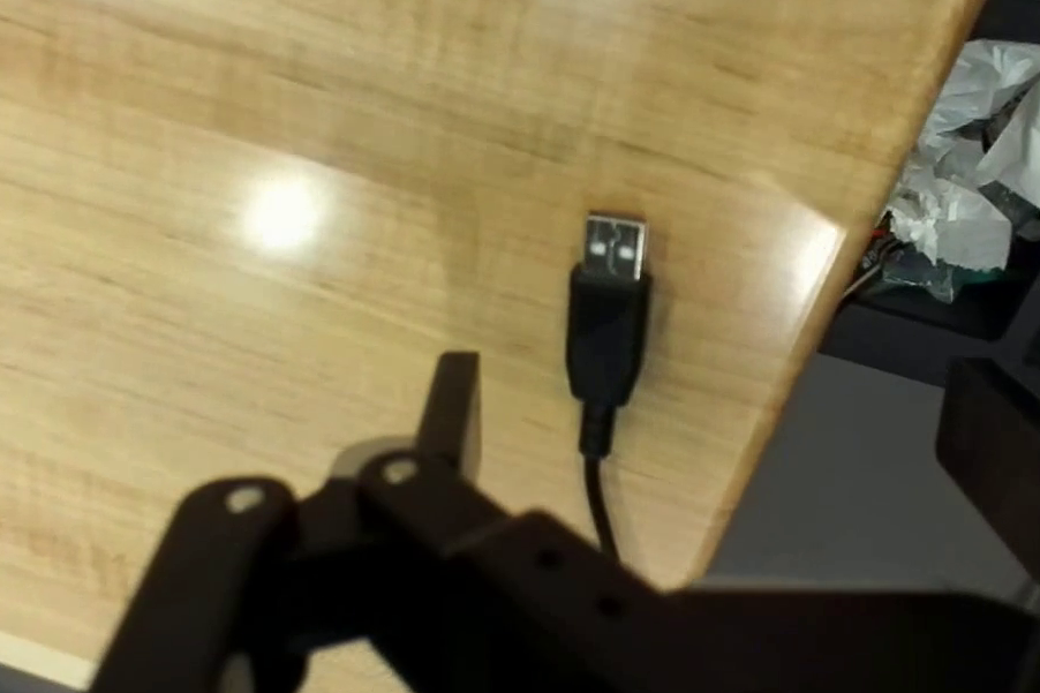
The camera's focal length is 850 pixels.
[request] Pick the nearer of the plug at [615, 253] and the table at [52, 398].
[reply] Going with the plug.
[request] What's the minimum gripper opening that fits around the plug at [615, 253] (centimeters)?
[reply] I'd estimate 1.6 cm.
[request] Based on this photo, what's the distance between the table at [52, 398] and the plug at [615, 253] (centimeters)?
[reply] 15.8 cm or so.
